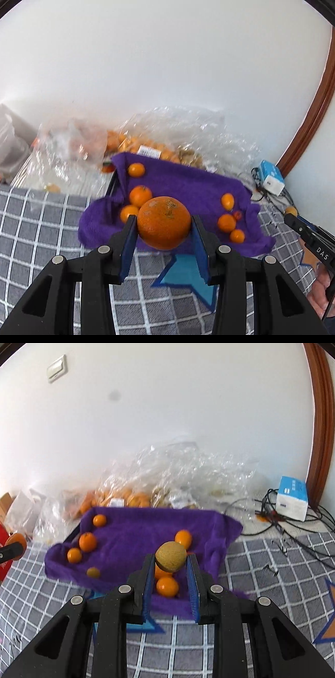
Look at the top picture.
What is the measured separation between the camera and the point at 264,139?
54.9 cm

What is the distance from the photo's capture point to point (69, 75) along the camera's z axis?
1.052ft

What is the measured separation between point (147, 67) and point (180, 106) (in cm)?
14.4

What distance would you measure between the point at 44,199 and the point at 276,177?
682 mm

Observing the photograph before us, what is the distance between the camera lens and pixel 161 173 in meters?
0.379

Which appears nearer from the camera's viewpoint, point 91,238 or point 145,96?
point 91,238

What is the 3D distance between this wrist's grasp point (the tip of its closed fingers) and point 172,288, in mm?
148

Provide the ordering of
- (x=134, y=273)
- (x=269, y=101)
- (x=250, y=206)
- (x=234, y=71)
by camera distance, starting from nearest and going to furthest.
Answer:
(x=134, y=273)
(x=250, y=206)
(x=234, y=71)
(x=269, y=101)

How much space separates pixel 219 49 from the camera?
33.7cm

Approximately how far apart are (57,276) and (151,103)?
439mm

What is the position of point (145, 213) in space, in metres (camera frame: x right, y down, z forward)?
(-0.015, 0.031, 0.105)

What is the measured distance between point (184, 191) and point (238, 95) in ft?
1.143

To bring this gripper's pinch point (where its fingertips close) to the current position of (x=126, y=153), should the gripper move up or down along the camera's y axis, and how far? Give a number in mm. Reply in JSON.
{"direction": "up", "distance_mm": 78}

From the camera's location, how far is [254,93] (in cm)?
42.7

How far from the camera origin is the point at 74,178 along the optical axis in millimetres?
274

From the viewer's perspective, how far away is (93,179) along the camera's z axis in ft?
0.929

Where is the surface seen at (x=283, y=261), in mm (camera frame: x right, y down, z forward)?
(291, 223, 263)

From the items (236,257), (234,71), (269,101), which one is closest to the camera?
(236,257)

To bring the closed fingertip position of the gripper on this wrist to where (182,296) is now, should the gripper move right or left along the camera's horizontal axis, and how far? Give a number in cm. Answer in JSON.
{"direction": "right", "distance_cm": 2.7}

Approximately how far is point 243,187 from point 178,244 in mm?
359

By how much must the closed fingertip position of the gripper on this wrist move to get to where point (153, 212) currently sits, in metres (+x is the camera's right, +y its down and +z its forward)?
(-0.006, -0.014, -0.024)

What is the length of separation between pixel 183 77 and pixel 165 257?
1.393 ft

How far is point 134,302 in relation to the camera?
0.156 m

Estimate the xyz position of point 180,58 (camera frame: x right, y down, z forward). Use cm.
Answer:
(3.5, -29.0, 34.9)

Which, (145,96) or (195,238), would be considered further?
(145,96)

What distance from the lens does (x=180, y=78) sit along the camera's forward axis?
15.23 inches

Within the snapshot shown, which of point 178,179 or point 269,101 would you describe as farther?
point 269,101
